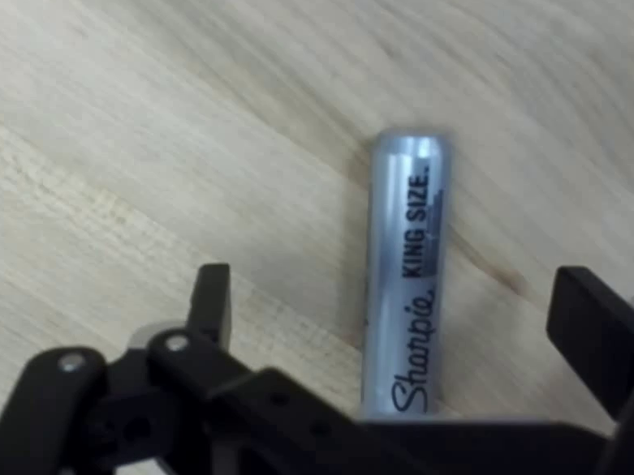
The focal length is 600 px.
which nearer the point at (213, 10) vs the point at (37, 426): point at (37, 426)
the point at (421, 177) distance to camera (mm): 152
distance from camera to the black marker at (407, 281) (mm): 159
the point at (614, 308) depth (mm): 139
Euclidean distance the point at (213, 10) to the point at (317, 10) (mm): 27
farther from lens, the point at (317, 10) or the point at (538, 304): point at (538, 304)
